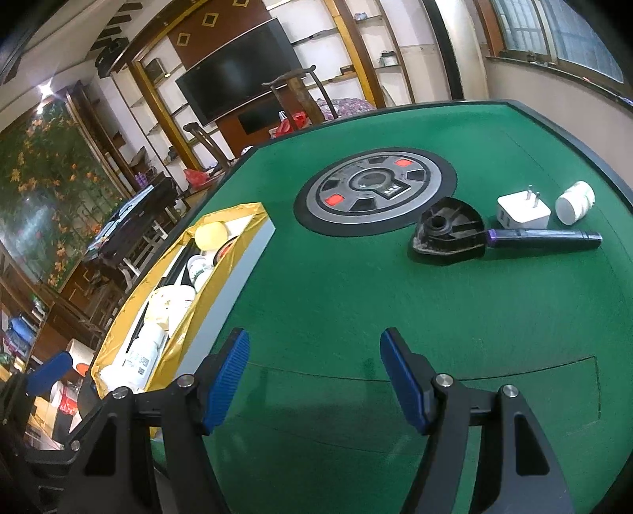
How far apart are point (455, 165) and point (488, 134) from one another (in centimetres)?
16.4

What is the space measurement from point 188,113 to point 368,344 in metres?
3.063

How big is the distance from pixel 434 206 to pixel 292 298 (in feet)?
0.529

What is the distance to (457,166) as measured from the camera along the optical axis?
0.916 ft

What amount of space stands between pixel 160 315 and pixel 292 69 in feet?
7.398

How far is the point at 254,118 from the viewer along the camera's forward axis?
2120 mm

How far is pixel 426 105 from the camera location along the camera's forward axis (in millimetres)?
514

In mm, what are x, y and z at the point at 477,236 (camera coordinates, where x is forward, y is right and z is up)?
(168, 134, 25)

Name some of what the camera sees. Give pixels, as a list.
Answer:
- small white jar [573, 203]
- dark pen-like stick [545, 238]
- white plug adapter [522, 211]

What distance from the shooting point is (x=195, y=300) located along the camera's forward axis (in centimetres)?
19.9

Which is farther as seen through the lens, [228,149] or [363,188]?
[228,149]

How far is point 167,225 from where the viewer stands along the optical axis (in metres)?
2.333

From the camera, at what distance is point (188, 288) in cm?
24.7

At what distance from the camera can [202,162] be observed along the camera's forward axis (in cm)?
264.6

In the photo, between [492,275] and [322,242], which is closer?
[492,275]

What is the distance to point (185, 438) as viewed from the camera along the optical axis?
47 millimetres

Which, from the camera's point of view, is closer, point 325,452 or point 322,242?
point 325,452

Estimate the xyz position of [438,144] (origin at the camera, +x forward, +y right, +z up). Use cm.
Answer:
(33.8, 21.0, 20.8)
